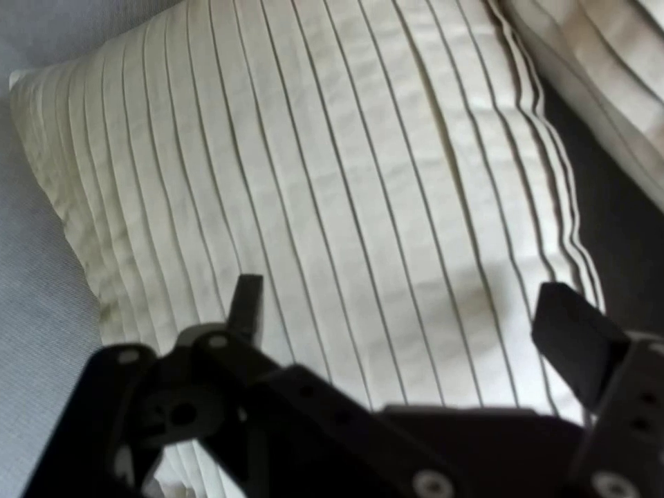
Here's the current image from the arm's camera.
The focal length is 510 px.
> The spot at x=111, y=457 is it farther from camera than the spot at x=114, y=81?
no
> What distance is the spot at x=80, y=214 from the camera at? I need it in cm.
26.2
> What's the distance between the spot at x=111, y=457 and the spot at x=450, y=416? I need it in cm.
6.0
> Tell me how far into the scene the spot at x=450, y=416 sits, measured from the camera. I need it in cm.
9.7
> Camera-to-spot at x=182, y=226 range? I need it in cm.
23.1
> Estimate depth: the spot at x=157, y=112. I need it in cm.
23.4
